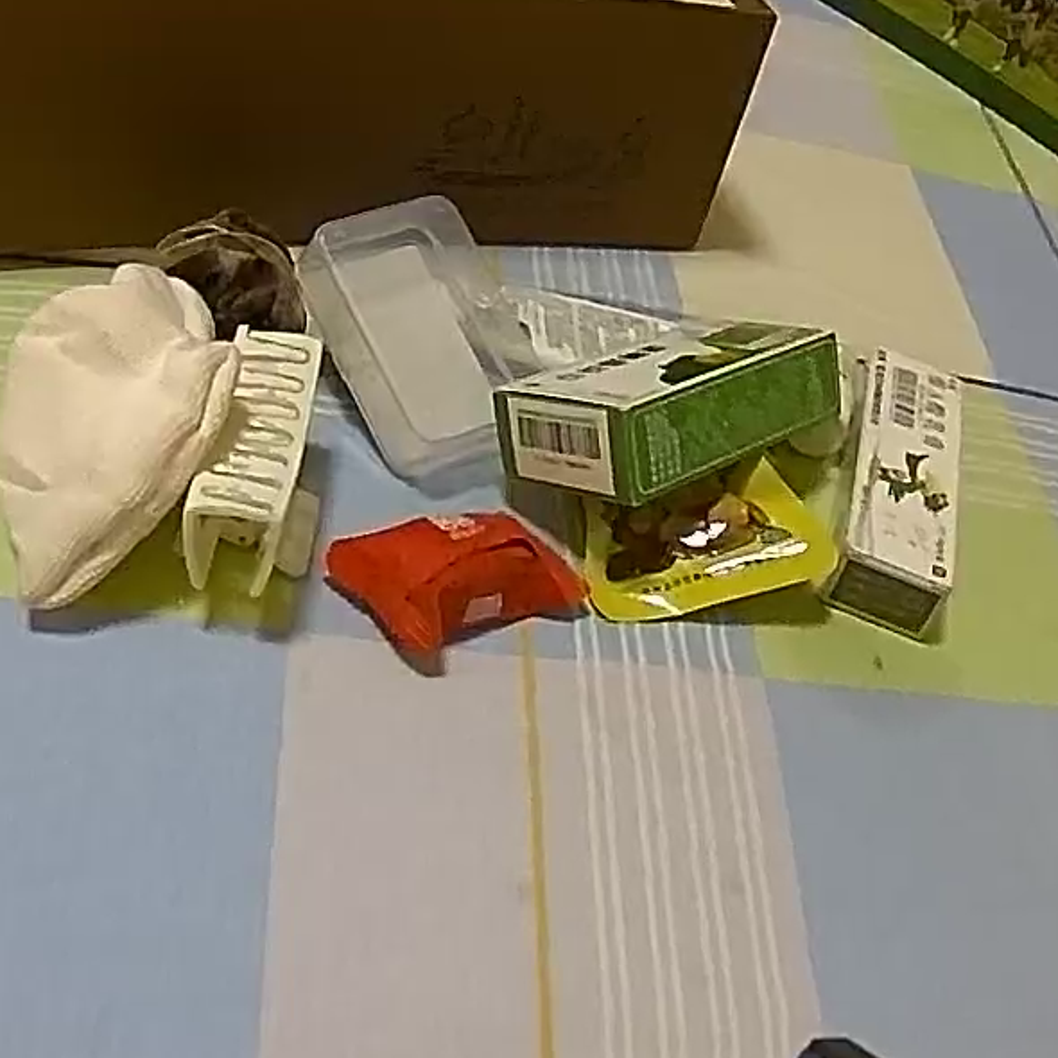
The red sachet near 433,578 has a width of 0.034m.
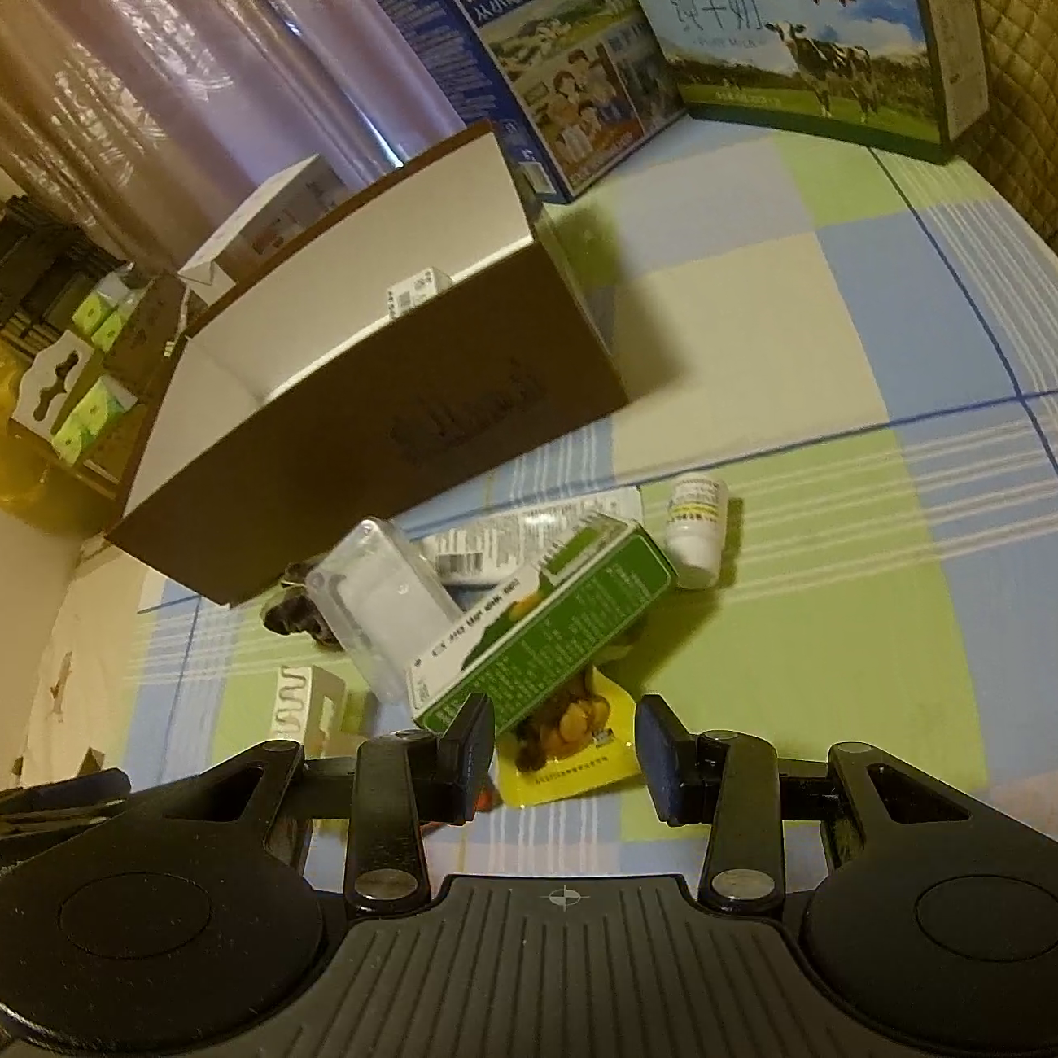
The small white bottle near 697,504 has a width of 0.026m.
